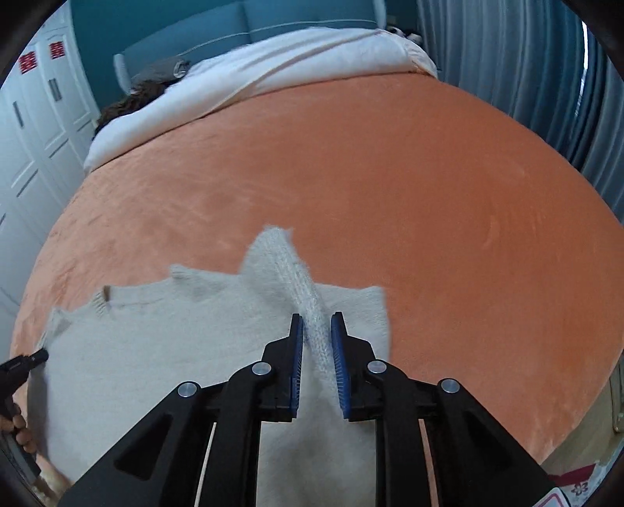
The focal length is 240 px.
Need the closer of point (270, 197) and point (134, 382) to the camera. Tell me briefly. Point (134, 382).
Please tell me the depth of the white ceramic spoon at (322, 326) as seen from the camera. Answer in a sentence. I can't tell, because I don't see any white ceramic spoon.
Where in the image do you see the sweater, and how far from the camera (in cm)? (164, 335), 19.7 centimeters
What depth would a depth sensor at the camera report for the orange cover at (429, 195)? Tell me briefly. Somewhere near 29.6 centimeters.
